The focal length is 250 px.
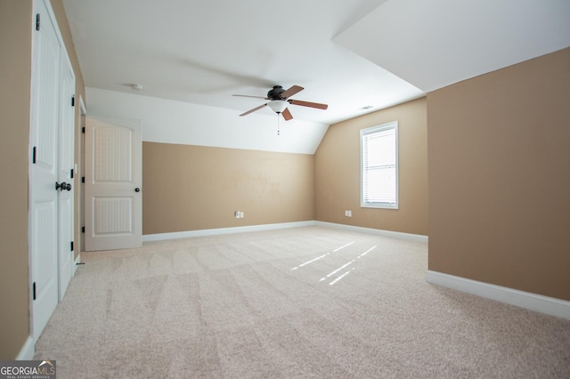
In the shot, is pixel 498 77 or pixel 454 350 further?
pixel 498 77

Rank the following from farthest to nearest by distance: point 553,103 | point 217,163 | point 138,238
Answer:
point 217,163, point 138,238, point 553,103

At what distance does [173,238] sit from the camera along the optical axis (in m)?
5.00

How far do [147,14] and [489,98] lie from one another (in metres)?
3.16

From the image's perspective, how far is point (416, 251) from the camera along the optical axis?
3928 mm

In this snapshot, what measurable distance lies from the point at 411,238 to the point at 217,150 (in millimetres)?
4280

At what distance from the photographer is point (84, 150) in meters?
3.95

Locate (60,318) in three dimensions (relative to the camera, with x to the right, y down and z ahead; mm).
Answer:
(-1678, 961, 1888)

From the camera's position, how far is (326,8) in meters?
2.17

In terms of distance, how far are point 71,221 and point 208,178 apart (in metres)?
2.89

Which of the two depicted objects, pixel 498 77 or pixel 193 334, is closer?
pixel 193 334

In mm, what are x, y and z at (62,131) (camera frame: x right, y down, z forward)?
(-1939, -509, 2207)

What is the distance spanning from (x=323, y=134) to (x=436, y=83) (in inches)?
157

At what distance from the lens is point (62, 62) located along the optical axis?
2209 millimetres

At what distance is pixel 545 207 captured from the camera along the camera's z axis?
197 centimetres

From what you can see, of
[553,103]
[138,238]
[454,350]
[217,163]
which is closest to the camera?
[454,350]

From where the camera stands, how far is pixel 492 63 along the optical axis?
2164mm

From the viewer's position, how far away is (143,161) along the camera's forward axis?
15.9 feet

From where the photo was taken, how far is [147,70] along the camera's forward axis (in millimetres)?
3354

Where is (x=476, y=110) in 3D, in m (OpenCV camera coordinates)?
(1.76, -0.73, 2.33)

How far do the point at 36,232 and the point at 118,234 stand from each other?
2.83 metres

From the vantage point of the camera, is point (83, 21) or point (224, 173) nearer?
point (83, 21)

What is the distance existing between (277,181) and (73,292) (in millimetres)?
4537
